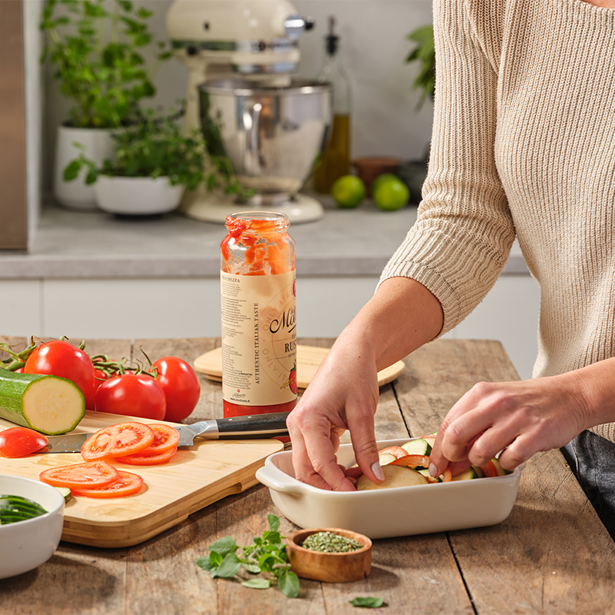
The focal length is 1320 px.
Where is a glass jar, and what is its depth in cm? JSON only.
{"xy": [258, 314], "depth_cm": 115.0}
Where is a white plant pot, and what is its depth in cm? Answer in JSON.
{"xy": [137, 195], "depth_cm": 201.7}
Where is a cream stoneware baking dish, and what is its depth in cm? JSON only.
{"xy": [390, 500], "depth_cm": 101.3}
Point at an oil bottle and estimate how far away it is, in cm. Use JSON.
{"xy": [340, 117], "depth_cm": 220.9}
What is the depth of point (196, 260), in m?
1.83
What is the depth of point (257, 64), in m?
1.99
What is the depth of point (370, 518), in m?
1.02
